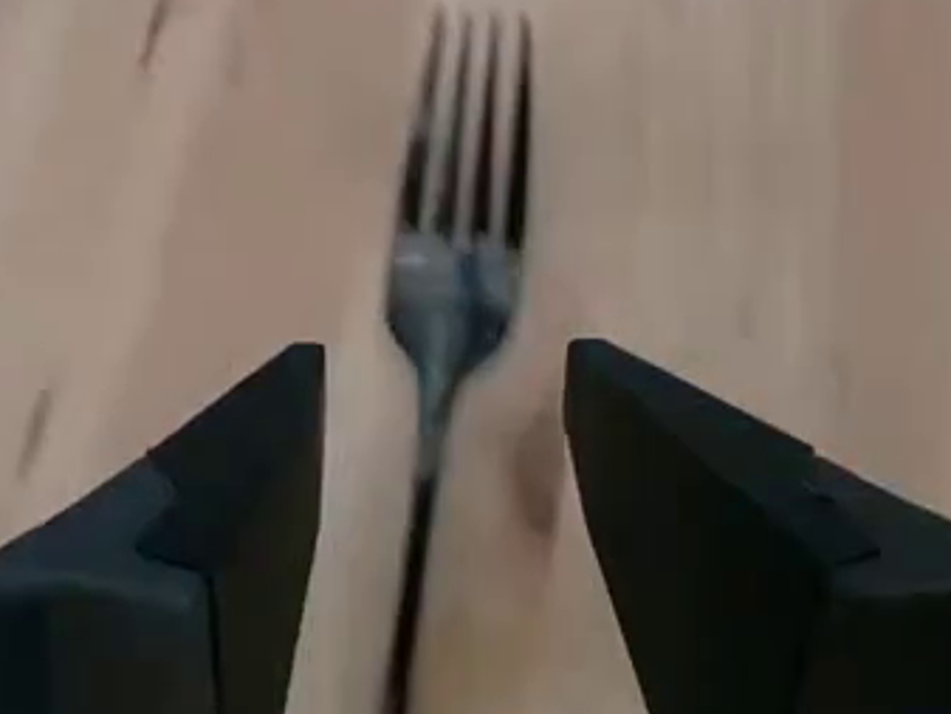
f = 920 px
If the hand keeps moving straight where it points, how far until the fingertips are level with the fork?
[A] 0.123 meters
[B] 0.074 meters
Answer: B
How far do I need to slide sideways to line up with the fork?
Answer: right by 0.007 meters
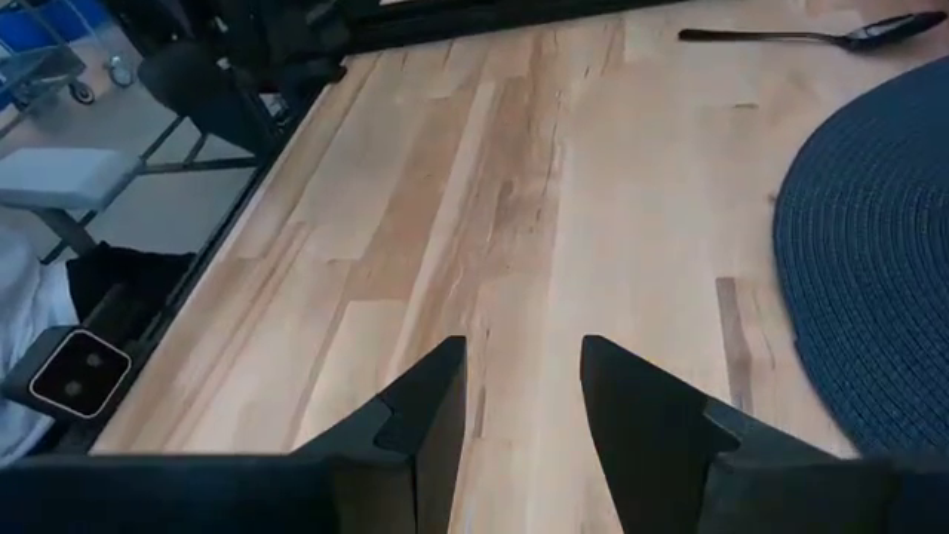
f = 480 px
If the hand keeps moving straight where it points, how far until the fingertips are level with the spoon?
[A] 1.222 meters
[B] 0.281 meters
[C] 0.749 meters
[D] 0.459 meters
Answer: B
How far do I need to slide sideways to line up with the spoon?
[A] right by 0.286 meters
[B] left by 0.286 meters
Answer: A
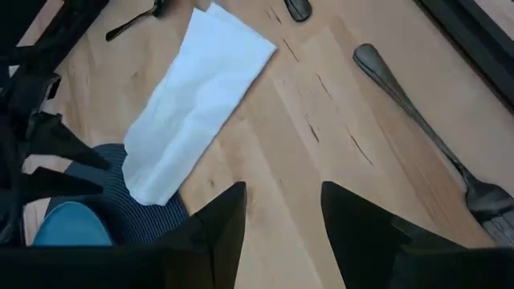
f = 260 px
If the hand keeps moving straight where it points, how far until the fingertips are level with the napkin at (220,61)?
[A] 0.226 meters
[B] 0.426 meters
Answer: A
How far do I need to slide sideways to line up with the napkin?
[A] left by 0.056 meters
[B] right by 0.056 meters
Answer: A
